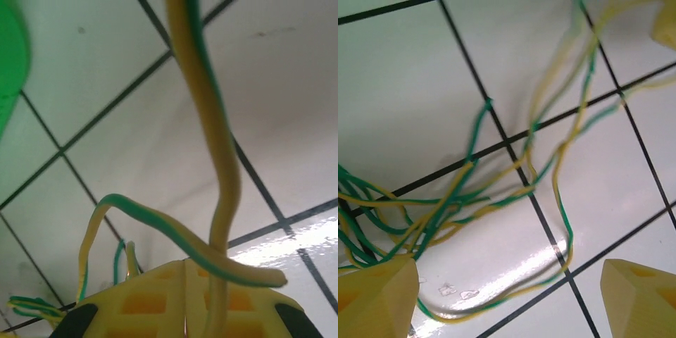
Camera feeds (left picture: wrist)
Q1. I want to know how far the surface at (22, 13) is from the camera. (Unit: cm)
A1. 16.4 centimeters from the camera.

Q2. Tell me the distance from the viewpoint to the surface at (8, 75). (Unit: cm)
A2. That's 15.6 centimeters.

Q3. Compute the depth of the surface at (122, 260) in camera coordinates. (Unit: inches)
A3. It's about 7.5 inches away.

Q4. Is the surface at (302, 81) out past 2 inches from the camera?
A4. Yes.

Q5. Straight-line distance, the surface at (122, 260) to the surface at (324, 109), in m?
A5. Approximately 0.151 meters.

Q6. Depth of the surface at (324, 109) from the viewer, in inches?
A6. I'd estimate 4.5 inches.

